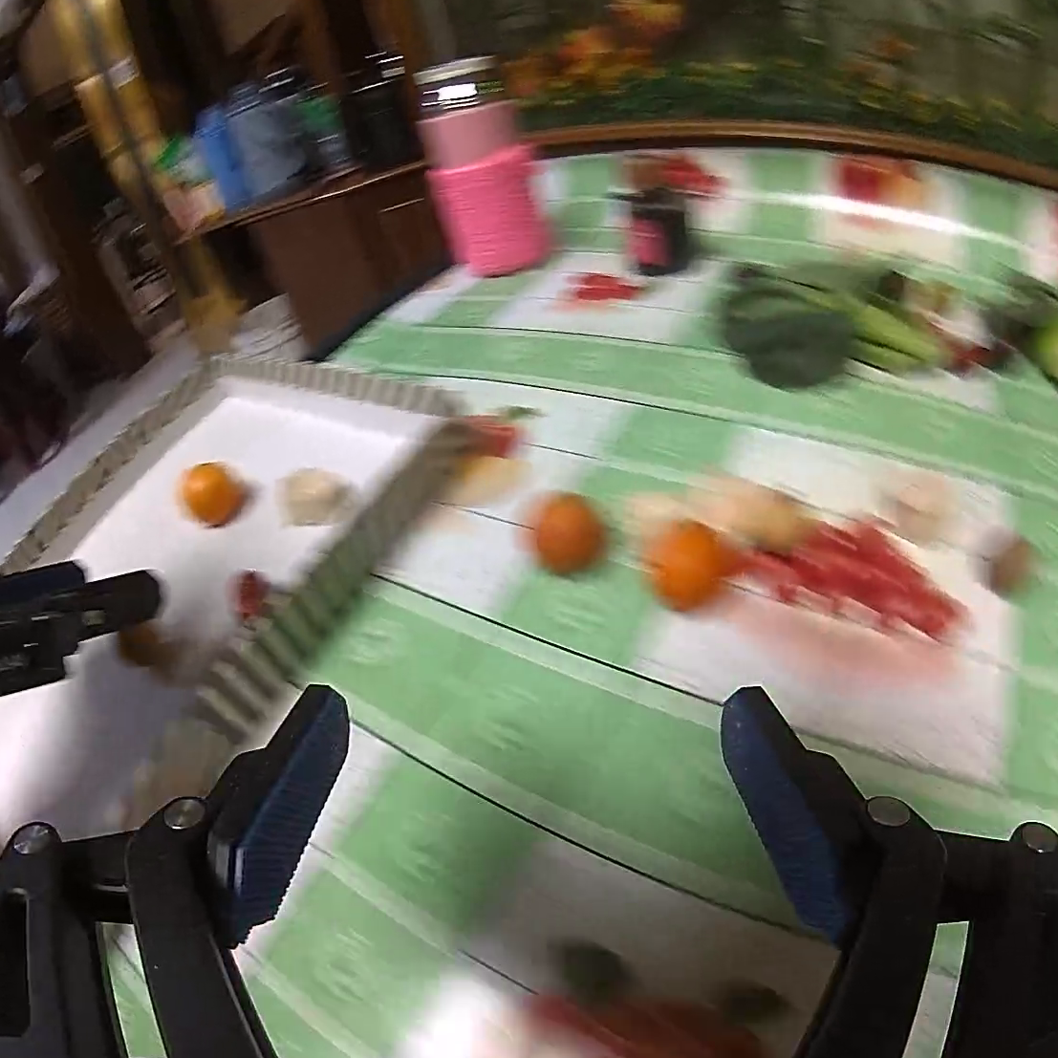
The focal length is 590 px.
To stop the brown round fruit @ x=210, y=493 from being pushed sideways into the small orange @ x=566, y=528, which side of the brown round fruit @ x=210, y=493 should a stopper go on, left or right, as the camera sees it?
right

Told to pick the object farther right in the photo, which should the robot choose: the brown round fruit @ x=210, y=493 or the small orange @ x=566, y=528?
the small orange

